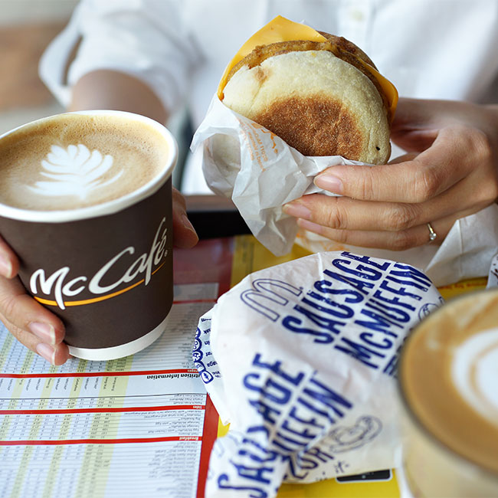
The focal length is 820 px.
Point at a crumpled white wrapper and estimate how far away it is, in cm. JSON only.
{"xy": [307, 368], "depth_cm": 38.1}
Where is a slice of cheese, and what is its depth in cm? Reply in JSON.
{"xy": [289, 35], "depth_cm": 47.7}
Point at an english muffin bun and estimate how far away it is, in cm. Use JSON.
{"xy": [315, 97], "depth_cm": 45.4}
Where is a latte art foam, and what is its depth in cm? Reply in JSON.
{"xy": [74, 172], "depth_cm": 42.8}
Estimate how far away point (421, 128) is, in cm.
55.9
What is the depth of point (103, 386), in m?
0.460
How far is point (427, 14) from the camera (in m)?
0.646
